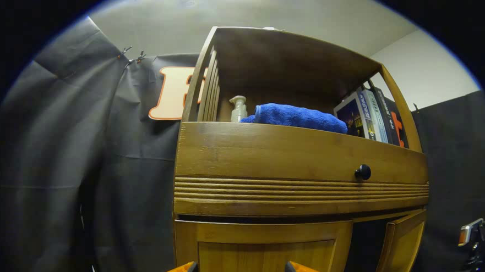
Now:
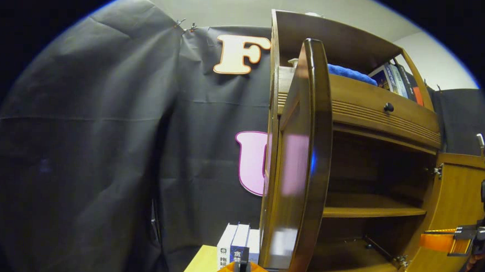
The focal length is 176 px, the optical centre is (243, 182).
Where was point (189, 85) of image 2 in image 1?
[122, 135]
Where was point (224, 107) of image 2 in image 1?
[158, 165]
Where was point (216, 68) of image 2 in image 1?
[151, 112]
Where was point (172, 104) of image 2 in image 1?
[98, 161]
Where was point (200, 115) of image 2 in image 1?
[132, 172]
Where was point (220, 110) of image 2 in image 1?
[154, 167]
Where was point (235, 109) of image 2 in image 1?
[171, 164]
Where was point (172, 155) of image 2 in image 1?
[102, 222]
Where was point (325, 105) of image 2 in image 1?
moved
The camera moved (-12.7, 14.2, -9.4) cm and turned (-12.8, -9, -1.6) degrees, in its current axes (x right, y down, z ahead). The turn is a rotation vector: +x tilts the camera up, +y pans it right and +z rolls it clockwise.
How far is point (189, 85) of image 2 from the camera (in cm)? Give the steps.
Same point in image 1: (122, 135)
Lens distortion: too large to triangulate
Estimated depth ≈ 61.6 cm
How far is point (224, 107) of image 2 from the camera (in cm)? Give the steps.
Same point in image 1: (158, 165)
Lens distortion: too large to triangulate
Estimated depth ≈ 67.9 cm
